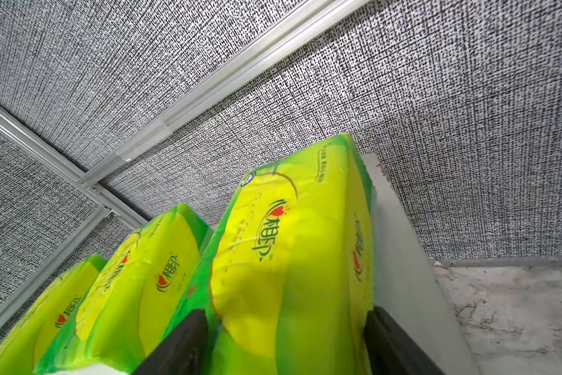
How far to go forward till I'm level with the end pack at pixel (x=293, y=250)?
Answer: Around 1.5 centimetres
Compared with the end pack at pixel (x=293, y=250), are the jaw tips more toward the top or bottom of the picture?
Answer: Bottom
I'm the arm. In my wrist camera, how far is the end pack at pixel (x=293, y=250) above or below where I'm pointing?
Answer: Up 2.4 centimetres
